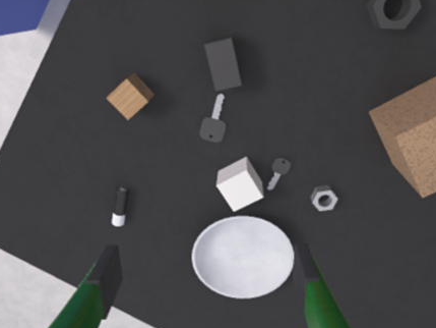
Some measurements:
Is it the key seen at (214, 124) or the block seen at (224, 62) that's farther from the camera?
[A] the block [B] the key
B
Depth to point (258, 136), please.
[A] 845 millimetres [B] 103 millimetres [C] 419 millimetres [D] 208 millimetres
C
Is it the box seen at (435, 134) or the nut seen at (326, 203) that's closer to the camera?
[A] the nut [B] the box
B
Depth estimate for point (190, 294), please.
[A] 523 millimetres [B] 2038 millimetres [C] 265 millimetres [D] 1032 millimetres
A
Say whether point (419, 18) sits closer to the lens than point (388, 297) does.
[A] Yes [B] No
A
At what distance from the camera does point (90, 39) appear?
[A] 179 millimetres [B] 387 millimetres
B
